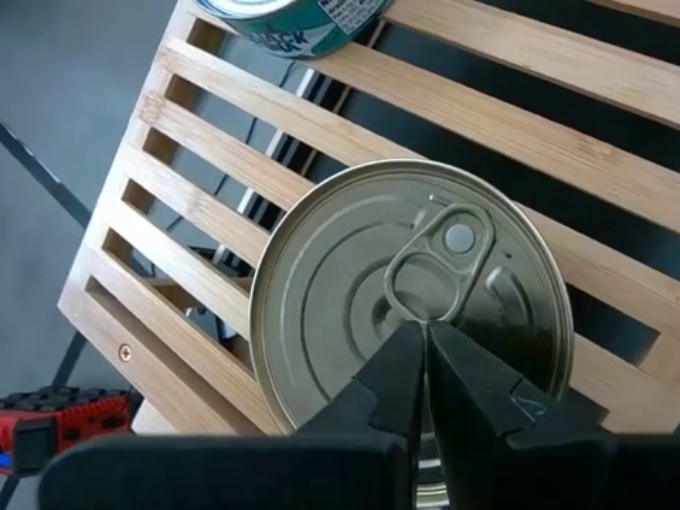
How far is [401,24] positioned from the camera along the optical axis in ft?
0.538

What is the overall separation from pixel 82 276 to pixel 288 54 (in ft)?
0.496

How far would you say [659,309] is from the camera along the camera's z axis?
119mm

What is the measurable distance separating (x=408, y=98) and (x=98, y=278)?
0.172 meters

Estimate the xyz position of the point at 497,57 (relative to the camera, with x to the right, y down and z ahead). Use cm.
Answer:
(5.2, -6.5, 14.6)

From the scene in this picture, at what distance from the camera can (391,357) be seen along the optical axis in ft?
0.270

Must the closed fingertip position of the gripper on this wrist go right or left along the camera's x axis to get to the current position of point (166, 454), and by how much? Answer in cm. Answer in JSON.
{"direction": "left", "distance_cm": 3.3}

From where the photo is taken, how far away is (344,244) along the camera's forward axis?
12.7 centimetres

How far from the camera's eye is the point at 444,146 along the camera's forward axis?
0.524 ft

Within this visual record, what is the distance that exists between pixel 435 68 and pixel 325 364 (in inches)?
4.37

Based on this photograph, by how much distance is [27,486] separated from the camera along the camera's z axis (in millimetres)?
1985

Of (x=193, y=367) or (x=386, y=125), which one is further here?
(x=193, y=367)

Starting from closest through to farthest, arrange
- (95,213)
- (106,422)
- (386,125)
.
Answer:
1. (386,125)
2. (95,213)
3. (106,422)

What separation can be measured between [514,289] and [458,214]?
0.94 inches

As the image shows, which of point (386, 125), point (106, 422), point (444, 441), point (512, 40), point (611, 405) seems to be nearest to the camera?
point (444, 441)

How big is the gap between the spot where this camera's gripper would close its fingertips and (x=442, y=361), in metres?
0.025

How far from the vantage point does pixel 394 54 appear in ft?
0.557

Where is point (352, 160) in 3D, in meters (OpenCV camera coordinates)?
(0.005, -0.034, 0.168)

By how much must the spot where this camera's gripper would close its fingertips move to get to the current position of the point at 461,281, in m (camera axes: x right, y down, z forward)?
(0.011, -0.013, 0.008)

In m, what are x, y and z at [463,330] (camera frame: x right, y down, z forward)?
(0.032, 0.020, 0.117)

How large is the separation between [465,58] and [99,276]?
194mm

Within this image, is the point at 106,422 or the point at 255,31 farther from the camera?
the point at 106,422

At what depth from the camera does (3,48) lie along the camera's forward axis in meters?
2.182

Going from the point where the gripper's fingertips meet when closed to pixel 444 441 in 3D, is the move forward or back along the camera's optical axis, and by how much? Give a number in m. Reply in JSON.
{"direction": "back", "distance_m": 0.024}

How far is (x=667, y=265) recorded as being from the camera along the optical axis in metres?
0.126

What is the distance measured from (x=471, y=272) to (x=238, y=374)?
11.3 cm

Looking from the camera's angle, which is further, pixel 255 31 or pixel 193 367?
pixel 193 367
